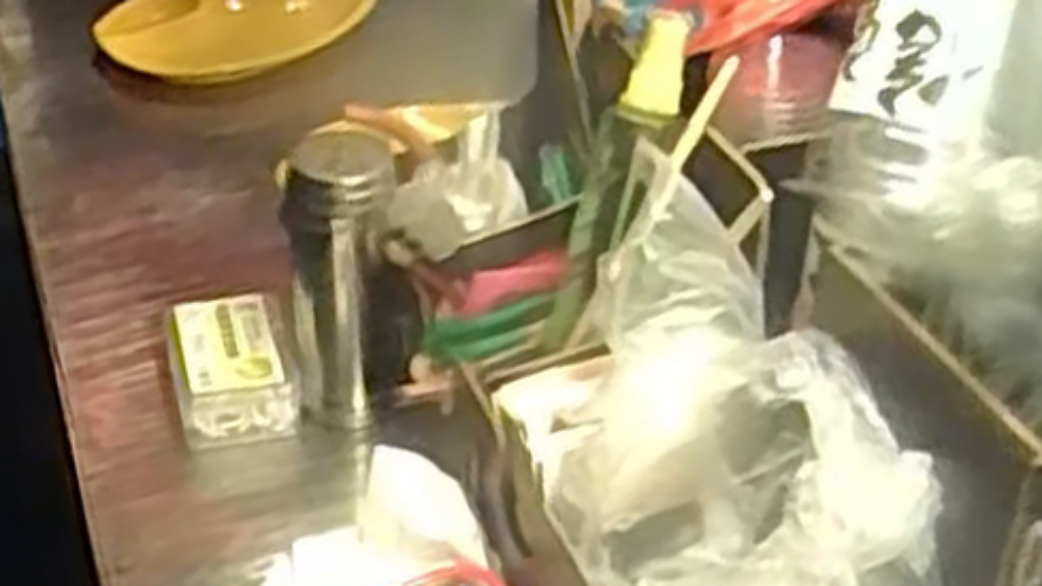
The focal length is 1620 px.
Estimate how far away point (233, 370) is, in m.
0.811
